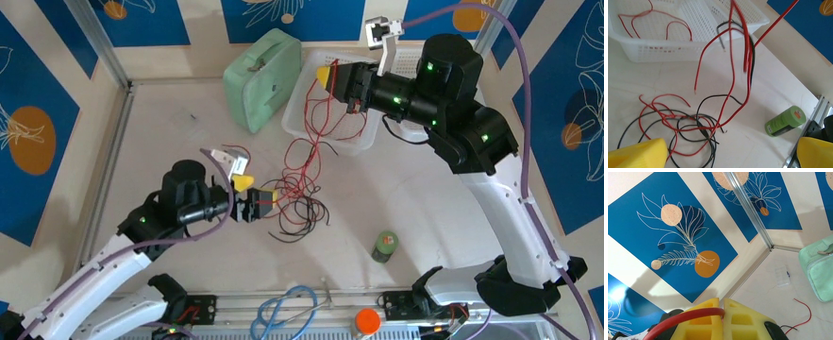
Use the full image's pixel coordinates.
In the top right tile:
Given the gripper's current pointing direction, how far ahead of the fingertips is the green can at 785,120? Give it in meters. 0.233m
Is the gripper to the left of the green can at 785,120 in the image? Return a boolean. True
